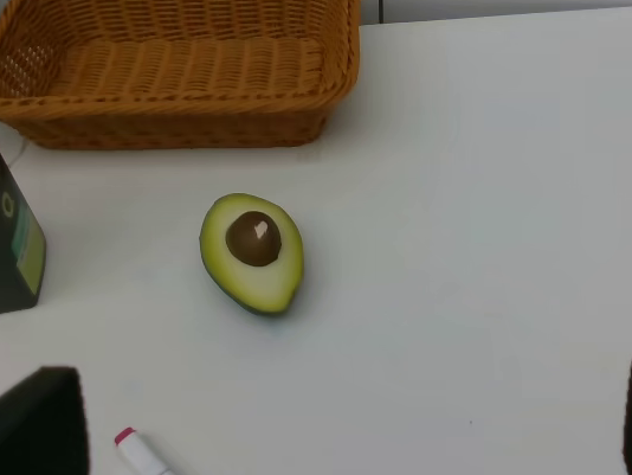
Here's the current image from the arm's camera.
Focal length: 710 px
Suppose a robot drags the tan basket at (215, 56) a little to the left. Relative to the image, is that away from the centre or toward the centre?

away from the centre

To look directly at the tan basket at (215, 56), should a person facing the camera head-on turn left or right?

right

